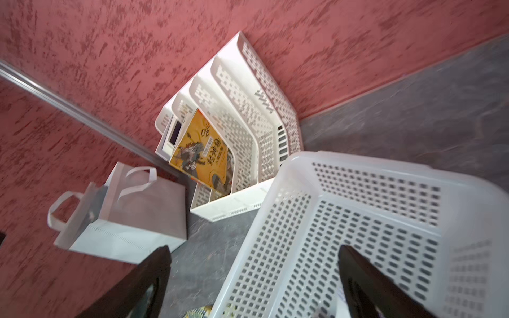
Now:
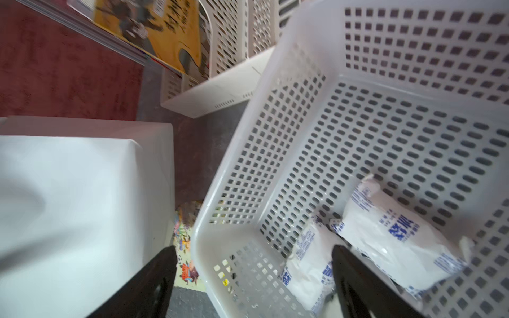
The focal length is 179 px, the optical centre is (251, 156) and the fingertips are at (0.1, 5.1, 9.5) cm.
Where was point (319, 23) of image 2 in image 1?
[300, 167]
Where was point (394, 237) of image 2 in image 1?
out of view
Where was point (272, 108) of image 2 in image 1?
[273, 217]
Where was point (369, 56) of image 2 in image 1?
[335, 186]
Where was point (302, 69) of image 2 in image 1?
[292, 192]
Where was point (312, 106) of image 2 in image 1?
[304, 216]
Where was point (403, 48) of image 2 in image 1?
[356, 186]
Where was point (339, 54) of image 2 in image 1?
[317, 183]
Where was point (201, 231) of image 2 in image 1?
out of view
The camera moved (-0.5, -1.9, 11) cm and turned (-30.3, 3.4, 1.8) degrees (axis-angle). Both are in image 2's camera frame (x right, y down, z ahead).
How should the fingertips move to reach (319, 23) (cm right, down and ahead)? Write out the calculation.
Match in image 1: (300, 167)
Lens distortion: small, but non-square pixels can throw off triangulation
Estimated depth ≈ 19.4 cm
Right of the camera ≈ 7.4 cm
Down from the camera ≈ -13.5 cm
Offset = (right, down, depth) - fingertips = (7.4, -13.5, 19.4) - (0.1, 5.1, 9.5) = (7.3, -18.6, 9.9) cm
Is that point where the fingertips would close? no
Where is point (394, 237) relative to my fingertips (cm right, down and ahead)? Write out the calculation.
Match in image 1: out of view, so can't triangulate
Estimated depth ≈ 17.7 cm
Right of the camera ≈ 14.3 cm
Down from the camera ≈ 7.6 cm
Offset = (right, down, depth) - fingertips = (14.3, 7.6, 17.7) - (0.1, 5.1, 9.5) = (14.2, 2.5, 8.2) cm
Is that point where the fingertips would close? no
